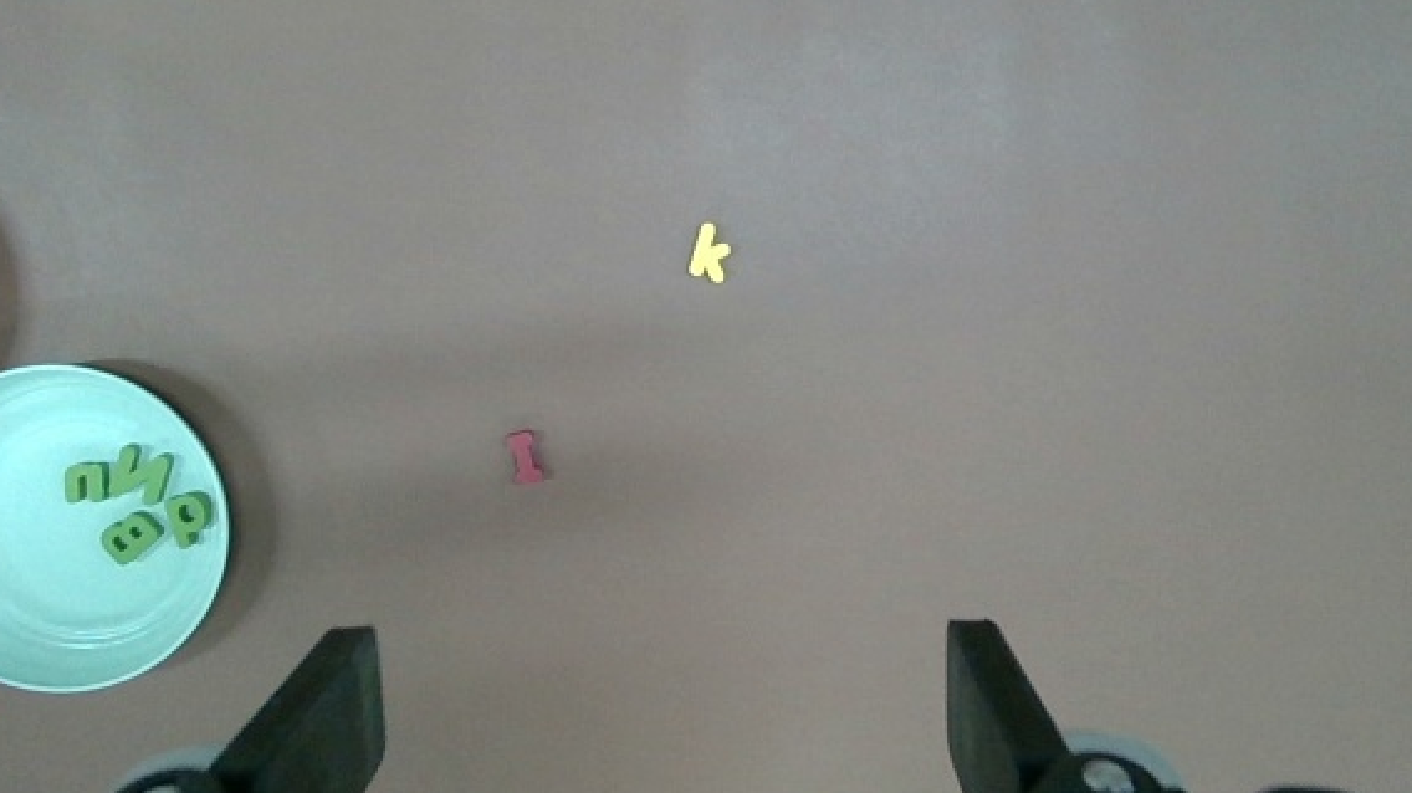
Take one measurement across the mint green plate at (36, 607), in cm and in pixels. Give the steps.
Actual size ≈ 19.5 cm
Edge pixels: (78, 369), (78, 689)
Size in the image = 689 − 369 = 320 px
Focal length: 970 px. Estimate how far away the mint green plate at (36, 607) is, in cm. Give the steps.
Depth = focal length × actual size ÷ size in the image = 970 × 19.5 ÷ 320 = 59.1 cm
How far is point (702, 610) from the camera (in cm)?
61.2
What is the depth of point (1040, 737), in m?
0.114
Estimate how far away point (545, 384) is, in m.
0.598
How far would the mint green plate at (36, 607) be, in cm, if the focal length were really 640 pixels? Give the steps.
Depth = focal length × actual size ÷ size in the image = 640 × 19.5 ÷ 320 = 39.0 cm
